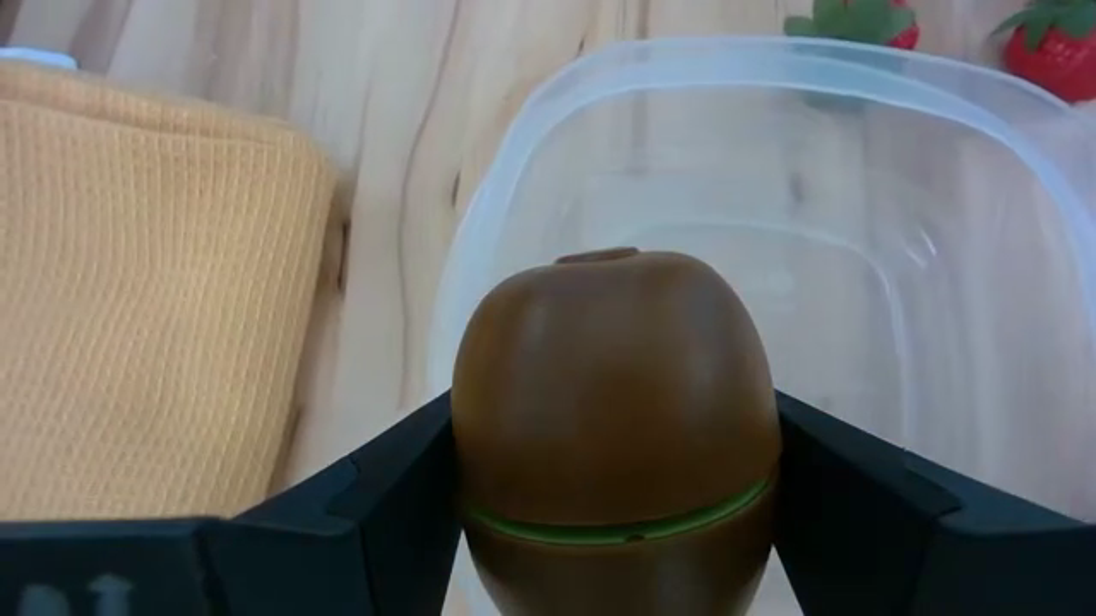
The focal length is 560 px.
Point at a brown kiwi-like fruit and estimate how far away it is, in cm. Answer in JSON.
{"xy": [612, 411], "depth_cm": 7.1}
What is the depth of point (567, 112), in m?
0.20
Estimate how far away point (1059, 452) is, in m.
0.17
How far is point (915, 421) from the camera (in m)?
0.17
